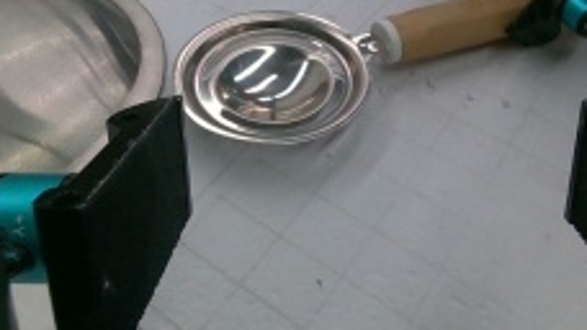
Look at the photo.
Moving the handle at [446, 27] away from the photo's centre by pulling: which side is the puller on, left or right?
right

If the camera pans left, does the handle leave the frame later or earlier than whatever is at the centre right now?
earlier

